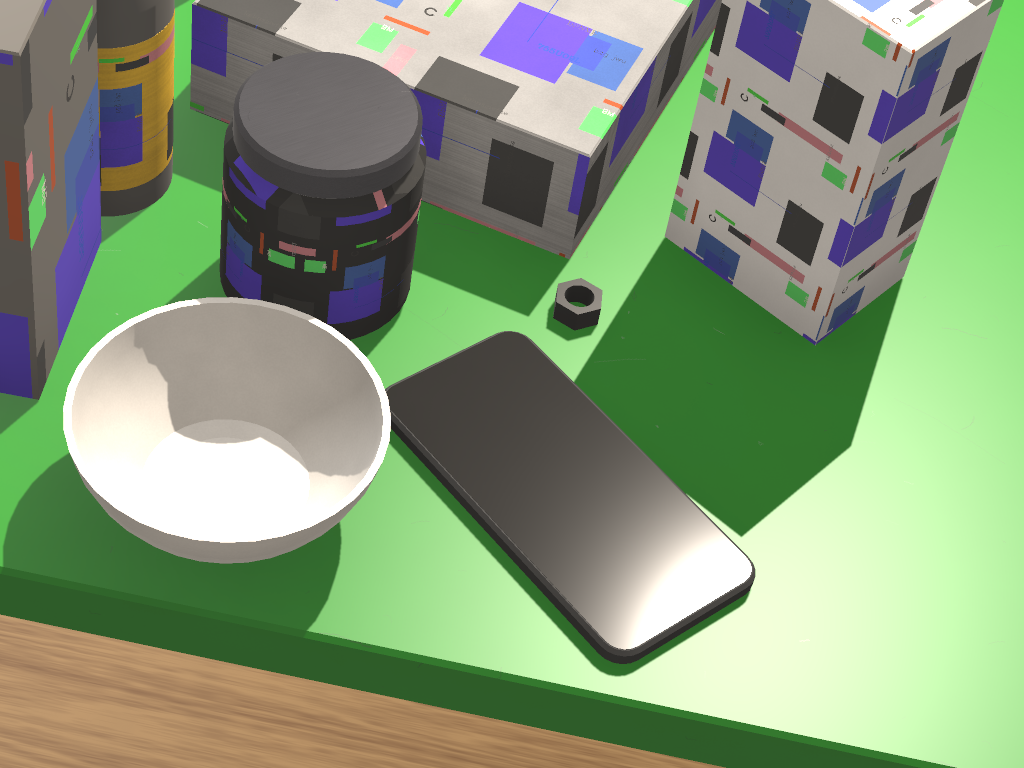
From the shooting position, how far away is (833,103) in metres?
0.857

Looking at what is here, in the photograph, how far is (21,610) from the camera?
82.0cm

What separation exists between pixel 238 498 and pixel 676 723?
0.188 meters

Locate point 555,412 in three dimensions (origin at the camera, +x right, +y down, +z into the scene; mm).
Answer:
(18, 12, 880)

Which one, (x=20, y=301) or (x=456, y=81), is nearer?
(x=20, y=301)

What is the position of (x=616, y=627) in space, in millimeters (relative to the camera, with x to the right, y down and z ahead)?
(39, 91, 811)

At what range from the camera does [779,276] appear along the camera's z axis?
0.929m

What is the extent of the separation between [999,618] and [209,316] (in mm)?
330

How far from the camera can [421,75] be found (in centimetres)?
92.8

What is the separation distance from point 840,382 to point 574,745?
673 millimetres

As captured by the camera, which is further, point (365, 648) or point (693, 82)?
point (693, 82)

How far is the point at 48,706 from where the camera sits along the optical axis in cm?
150.6

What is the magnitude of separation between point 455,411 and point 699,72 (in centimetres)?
26.6

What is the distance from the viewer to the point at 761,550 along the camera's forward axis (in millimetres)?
855

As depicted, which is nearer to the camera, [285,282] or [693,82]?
[285,282]

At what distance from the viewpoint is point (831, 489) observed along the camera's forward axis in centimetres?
88.1

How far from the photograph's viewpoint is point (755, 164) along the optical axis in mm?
905

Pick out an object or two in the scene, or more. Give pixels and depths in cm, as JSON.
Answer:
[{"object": "phone", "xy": [568, 496], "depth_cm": 85.1}, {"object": "bowl", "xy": [226, 427], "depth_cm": 85.8}]
